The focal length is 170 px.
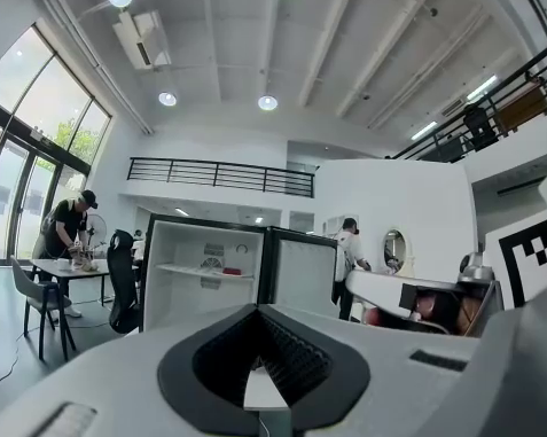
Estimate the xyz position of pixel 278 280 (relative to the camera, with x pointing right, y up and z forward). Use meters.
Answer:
(0.015, -0.189, 0.508)

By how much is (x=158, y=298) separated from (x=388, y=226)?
267.8cm

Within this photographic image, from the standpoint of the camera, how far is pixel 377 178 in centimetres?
255.7

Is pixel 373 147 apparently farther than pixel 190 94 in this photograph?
Yes

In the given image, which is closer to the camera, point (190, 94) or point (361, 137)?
point (190, 94)

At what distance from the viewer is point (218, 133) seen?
469.6cm

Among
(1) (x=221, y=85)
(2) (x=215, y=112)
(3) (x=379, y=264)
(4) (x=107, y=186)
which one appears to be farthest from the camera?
(2) (x=215, y=112)

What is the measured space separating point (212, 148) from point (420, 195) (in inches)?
191.38

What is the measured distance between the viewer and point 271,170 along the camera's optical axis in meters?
4.91

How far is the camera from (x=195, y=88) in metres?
4.03

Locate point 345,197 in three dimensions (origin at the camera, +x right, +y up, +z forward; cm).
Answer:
(140.9, 40.5, 326.4)

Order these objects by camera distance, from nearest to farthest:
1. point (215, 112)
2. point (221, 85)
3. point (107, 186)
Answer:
1. point (107, 186)
2. point (221, 85)
3. point (215, 112)

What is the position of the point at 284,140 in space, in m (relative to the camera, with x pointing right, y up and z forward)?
(0.369, 2.380, 5.044)

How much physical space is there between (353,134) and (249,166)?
149.05 inches

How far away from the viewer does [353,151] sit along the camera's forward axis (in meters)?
5.36

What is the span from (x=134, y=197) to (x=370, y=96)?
7594 mm

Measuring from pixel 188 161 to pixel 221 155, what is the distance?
969 millimetres

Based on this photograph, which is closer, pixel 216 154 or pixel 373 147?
pixel 216 154

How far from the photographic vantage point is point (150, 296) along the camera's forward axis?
0.47 metres

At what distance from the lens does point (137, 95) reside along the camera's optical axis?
3374mm

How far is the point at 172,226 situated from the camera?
0.54m

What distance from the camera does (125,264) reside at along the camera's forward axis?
44.52 inches

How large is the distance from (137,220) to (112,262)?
15.332 ft
